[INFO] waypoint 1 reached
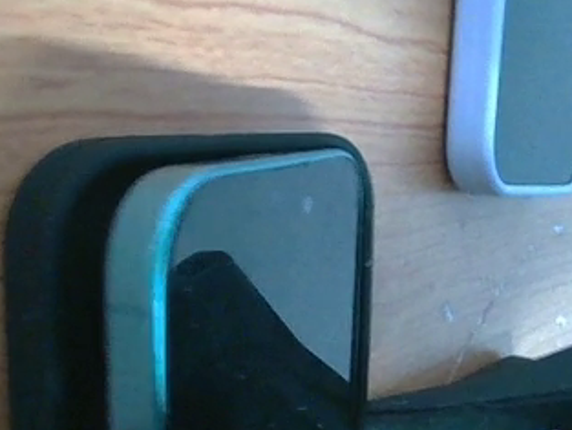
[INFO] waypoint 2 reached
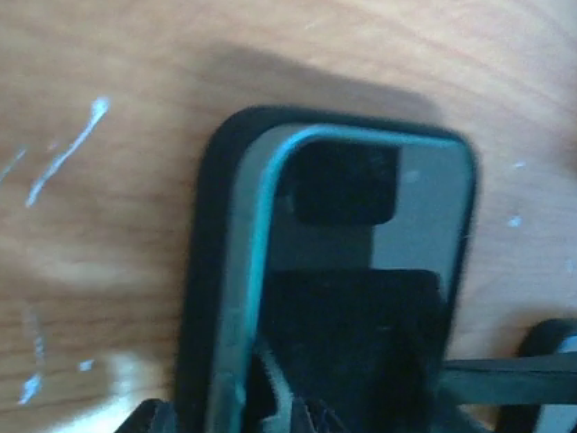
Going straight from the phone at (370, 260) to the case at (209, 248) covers 1.4 inches.
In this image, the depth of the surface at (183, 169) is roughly 3.8 inches.
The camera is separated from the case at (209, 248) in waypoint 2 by 3.8 inches.
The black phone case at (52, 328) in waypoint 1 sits 3.3 inches from the camera.
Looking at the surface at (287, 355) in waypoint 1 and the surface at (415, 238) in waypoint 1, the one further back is the surface at (415, 238) in waypoint 1.
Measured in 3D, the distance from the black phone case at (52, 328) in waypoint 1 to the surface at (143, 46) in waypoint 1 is 1.8 inches.
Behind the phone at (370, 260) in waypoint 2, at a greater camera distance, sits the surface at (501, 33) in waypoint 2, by 1.4 inches.
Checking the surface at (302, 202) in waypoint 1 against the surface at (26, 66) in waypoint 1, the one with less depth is the surface at (26, 66) in waypoint 1.
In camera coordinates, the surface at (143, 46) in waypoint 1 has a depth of 4.2 inches.
